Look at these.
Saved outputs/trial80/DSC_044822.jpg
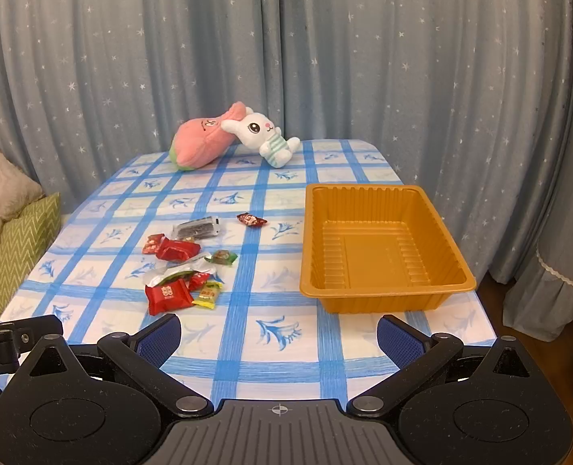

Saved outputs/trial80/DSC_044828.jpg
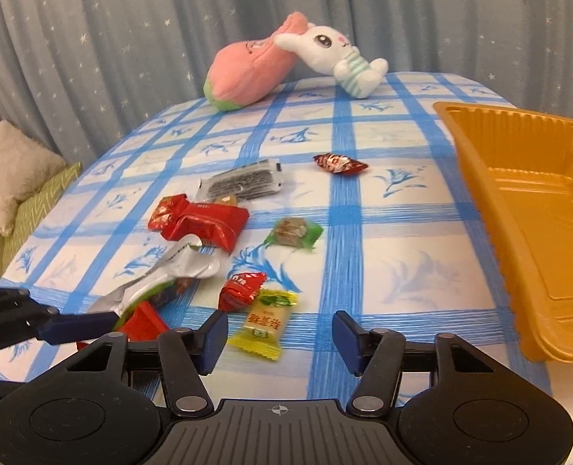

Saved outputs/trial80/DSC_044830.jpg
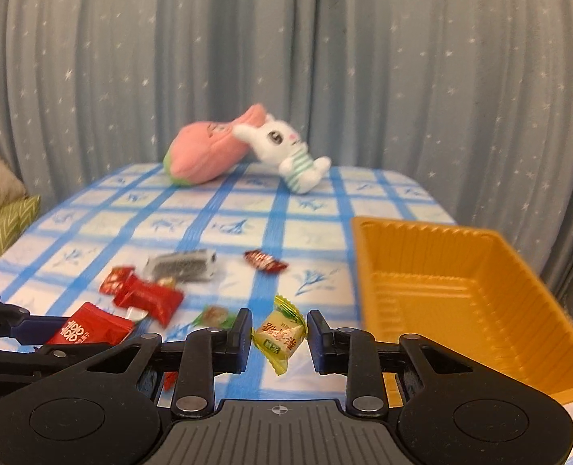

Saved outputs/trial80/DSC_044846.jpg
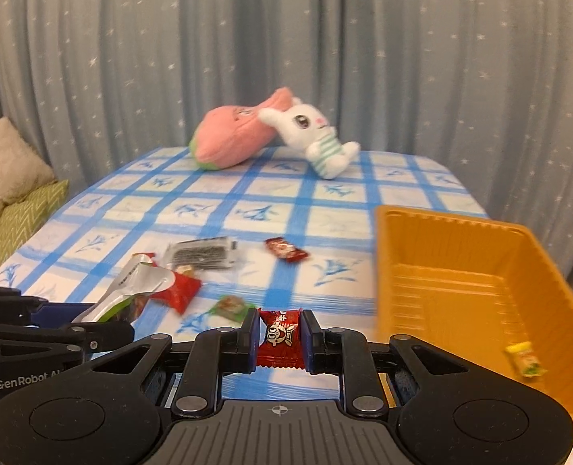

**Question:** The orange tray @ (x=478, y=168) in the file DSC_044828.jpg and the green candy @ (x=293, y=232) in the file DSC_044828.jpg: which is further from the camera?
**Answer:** The green candy.

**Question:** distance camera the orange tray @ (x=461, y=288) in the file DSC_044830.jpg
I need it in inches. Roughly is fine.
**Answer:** 13 inches.

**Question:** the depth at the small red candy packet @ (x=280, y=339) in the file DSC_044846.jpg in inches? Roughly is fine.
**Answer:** 5 inches.

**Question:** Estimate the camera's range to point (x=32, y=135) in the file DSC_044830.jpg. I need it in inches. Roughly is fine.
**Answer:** 31 inches.

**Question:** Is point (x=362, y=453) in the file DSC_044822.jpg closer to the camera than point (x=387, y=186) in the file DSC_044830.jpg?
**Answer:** Yes.

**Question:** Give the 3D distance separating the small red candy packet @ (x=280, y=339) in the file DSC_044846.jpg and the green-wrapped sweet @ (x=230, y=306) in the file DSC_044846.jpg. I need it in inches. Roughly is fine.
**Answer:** 6 inches.

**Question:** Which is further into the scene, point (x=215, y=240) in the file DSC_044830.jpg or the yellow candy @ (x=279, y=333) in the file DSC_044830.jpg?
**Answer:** Point (x=215, y=240) in the file DSC_044830.jpg.

